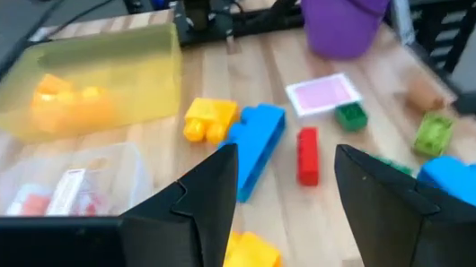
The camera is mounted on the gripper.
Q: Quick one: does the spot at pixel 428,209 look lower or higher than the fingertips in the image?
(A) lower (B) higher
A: A
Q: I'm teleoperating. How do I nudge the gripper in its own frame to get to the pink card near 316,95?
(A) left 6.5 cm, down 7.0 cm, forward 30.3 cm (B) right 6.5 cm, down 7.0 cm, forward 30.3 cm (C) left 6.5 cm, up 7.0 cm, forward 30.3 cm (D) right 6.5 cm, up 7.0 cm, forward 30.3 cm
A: B
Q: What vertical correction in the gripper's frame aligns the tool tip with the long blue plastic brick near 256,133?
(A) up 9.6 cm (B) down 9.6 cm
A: B
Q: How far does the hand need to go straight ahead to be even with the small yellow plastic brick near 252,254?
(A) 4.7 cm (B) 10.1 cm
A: B
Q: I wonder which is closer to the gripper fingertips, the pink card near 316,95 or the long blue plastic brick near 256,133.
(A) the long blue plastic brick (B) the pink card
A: A
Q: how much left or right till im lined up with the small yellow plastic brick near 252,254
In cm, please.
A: left 2.0 cm
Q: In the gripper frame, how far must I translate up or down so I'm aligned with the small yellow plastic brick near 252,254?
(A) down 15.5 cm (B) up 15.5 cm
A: A
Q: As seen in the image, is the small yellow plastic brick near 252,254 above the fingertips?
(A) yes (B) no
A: B
